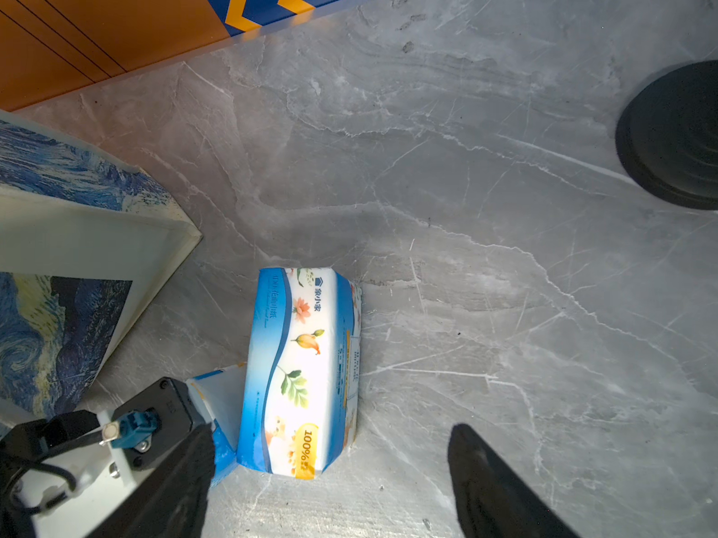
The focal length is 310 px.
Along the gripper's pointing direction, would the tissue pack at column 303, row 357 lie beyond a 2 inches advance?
Yes
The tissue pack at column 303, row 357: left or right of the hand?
Left
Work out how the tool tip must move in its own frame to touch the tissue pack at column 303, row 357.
Left by 0.9 inches; down by 2.3 inches; forward by 4.0 inches
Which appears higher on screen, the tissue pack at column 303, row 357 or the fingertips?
The tissue pack at column 303, row 357
